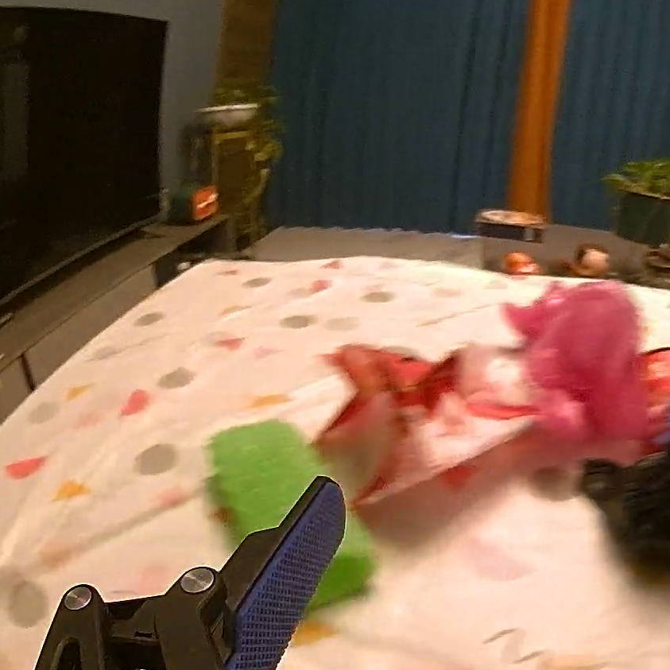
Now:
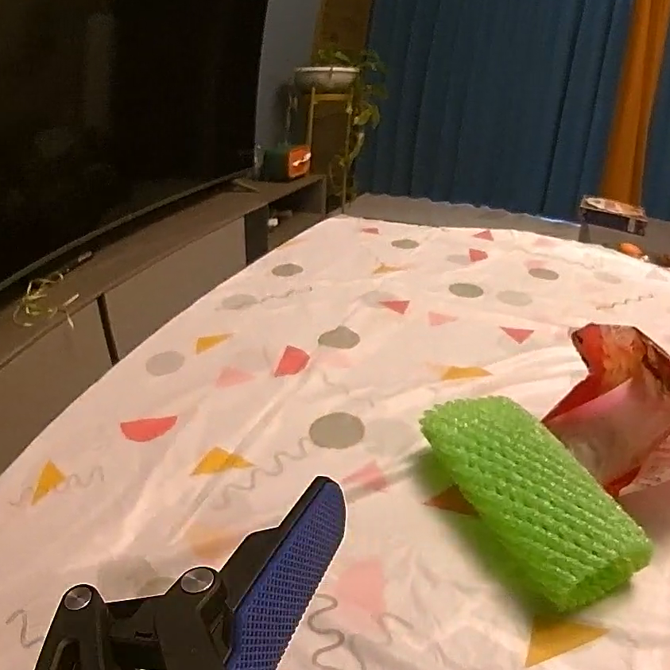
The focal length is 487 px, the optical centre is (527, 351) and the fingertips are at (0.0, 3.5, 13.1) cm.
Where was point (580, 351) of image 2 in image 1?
[345, 373]
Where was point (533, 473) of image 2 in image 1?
[282, 487]
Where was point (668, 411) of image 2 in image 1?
[398, 422]
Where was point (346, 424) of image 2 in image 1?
[164, 453]
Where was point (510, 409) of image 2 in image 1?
[288, 432]
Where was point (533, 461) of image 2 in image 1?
[285, 477]
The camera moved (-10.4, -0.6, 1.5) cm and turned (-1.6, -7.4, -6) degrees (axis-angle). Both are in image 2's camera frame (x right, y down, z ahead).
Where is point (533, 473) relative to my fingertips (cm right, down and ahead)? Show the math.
In image 1: (282, 487)
Lens distortion: too large to triangulate
Estimated depth ≈ 21.7 cm
Right of the camera = (x - centre x) × depth / focal length = (533 - 527) × 21.7 / 487 = 0.3 cm
Down from the camera = (y - centre y) × depth / focal length = (473 - 351) × 21.7 / 487 = 5.4 cm
Offset = (right, down, depth) - fingertips = (0.3, 5.4, 21.7) - (0.0, 3.5, 13.1) = (0.3, 1.9, 8.6) cm
Between the fingers? no
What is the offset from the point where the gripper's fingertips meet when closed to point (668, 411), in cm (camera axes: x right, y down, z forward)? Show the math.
In image 1: (398, 422)
Lens distortion: small
Without the rotation = (398, 422) rotated by (1.6, 7.4, 6) degrees = (458, 396)
Disparity in x = 458 - 668 = -210 px
Pixels from centre = 458 - 527 = -69 px
Depth = (focal length × move right - pixels from centre × move ahead) / disparity = (487 × (-10.4) - (-69) × 1.5) / (-210) = (-5064.8 - (-103.5)) / (-210) = -4961.3 / (-210) = 23.6 cm
Right of the camera ≈ 7.1 cm
Down from the camera ≈ 3.0 cm
Offset = (right, down, depth) - fingertips = (7.1, 3.0, 23.6) - (0.0, 3.5, 13.1) = (7.1, -0.5, 10.5) cm
Between the fingers? no
